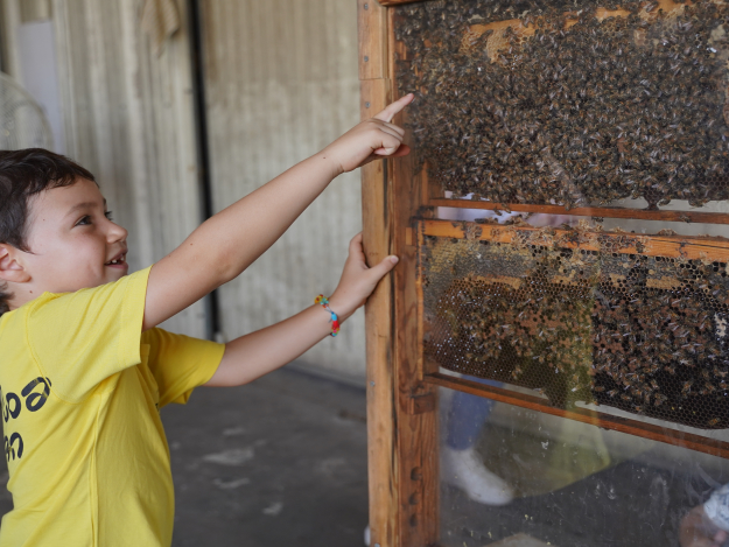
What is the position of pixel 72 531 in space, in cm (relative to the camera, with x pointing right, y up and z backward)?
(-54, -47, -133)

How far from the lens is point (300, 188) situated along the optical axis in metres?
1.19

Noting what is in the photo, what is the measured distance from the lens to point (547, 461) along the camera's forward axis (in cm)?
141

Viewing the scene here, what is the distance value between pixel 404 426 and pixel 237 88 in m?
3.44

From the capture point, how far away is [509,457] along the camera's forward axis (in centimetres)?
147

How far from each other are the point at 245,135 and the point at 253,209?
349 cm

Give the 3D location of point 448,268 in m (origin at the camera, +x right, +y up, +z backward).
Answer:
(0.16, 0.01, -1.44)

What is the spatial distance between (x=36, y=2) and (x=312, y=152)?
2567 mm

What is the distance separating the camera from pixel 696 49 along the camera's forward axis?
1109 millimetres

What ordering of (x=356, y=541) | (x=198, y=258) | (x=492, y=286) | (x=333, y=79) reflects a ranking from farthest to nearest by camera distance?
(x=333, y=79)
(x=356, y=541)
(x=492, y=286)
(x=198, y=258)

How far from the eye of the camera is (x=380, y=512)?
1572 millimetres

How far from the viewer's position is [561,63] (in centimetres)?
124

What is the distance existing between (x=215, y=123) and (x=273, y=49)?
0.70 meters

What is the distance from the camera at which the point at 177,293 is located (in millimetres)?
1168

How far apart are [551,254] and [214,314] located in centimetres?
398

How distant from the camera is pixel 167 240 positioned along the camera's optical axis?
4979 mm

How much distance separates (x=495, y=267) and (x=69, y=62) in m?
4.56

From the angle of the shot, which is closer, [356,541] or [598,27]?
[598,27]

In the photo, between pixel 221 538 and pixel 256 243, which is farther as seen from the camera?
pixel 221 538

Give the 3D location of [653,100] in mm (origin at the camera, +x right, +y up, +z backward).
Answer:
(446, 267, -1155)

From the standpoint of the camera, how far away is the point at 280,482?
313 cm

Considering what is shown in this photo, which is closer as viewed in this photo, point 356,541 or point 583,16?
point 583,16

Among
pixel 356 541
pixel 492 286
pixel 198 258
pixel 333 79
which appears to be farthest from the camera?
pixel 333 79
